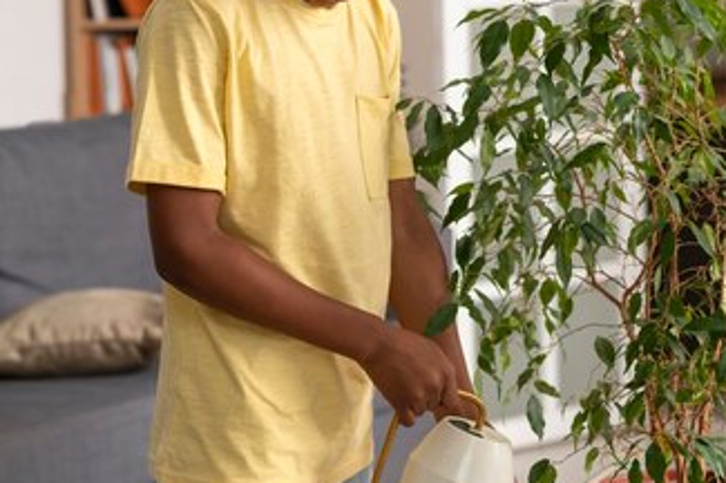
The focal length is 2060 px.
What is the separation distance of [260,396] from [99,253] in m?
2.32

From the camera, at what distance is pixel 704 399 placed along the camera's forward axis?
200 cm

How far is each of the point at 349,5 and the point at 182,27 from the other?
0.63 ft

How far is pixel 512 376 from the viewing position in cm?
438

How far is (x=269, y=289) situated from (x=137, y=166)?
0.50ft

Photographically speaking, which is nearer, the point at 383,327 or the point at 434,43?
the point at 383,327

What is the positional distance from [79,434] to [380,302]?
143cm

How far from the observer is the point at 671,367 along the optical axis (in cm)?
198

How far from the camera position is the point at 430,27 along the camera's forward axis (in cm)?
452

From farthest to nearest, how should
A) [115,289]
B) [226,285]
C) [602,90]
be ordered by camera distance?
[115,289], [602,90], [226,285]

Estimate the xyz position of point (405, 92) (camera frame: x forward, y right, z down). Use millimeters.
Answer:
(4616, 95, -332)

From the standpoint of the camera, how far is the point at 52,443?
3150mm

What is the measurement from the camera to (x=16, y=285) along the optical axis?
3.90 metres

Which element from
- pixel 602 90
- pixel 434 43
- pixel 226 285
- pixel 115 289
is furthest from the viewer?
pixel 434 43

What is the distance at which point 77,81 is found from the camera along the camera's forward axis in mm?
5227

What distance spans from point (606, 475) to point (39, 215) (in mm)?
2063

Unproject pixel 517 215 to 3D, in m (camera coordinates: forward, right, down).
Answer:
(1.98, 0.15, -0.02)

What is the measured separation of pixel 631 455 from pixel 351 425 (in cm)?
37

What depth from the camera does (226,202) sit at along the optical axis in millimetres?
1782

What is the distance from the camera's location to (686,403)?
6.55 feet

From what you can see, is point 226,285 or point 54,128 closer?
point 226,285

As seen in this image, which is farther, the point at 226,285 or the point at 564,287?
the point at 564,287

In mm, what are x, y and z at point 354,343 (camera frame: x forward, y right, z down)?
(1725, -8, 85)
